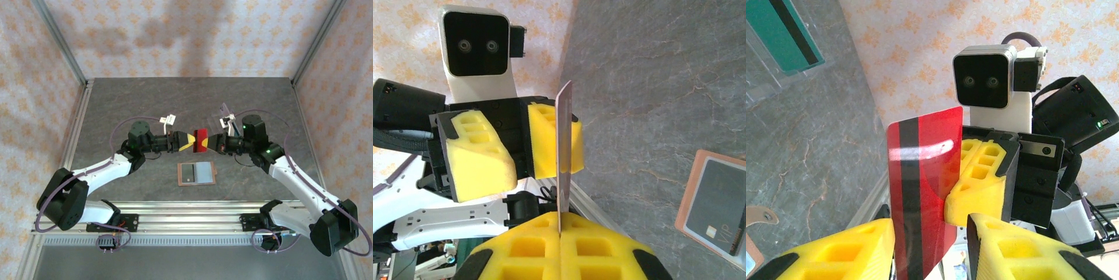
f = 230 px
The distance from the gripper fingertips to the red card located at column 921, row 192 is what, in inches?
Answer:
0.6 inches away.
How much approach distance remains between the fingertips and the teal card located at column 784, row 32, in inches?
Answer:
About 8.4 inches along the axis.
With respect to the gripper, is the teal card located at column 784, row 32 located on the left or on the right?
Answer:
left
